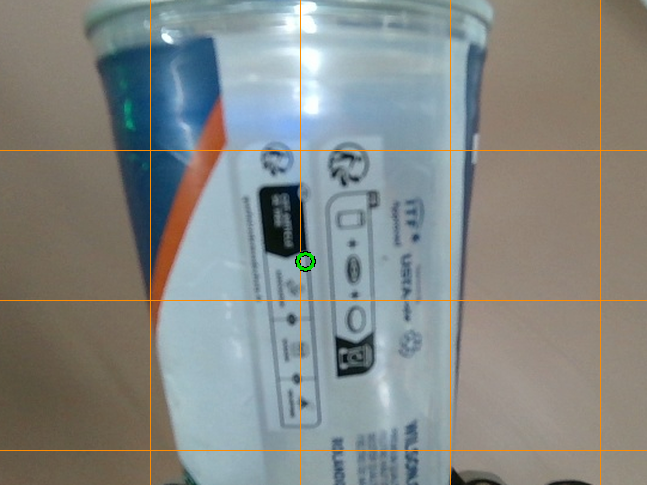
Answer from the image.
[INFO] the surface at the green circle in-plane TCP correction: Left 1 mm / up 72 mm.
